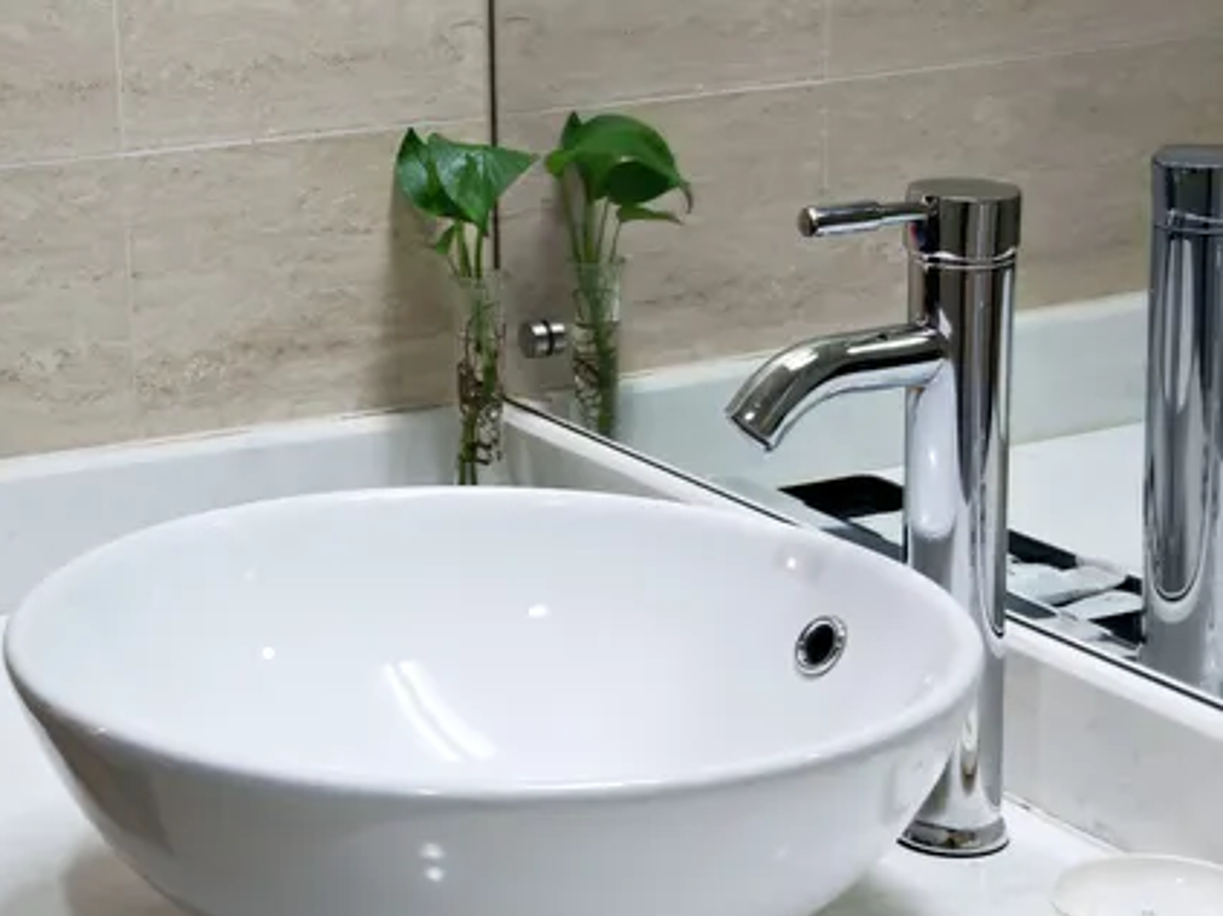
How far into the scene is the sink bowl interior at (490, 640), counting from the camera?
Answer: ~2.005 meters
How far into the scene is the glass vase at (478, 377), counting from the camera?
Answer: ~2.357 meters
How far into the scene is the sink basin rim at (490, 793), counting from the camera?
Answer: ~1.636 meters
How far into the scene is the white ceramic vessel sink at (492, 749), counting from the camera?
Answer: ~1.974 meters
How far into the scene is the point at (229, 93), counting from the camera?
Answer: ~2.295 meters
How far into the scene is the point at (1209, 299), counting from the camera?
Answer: ~1.888 meters
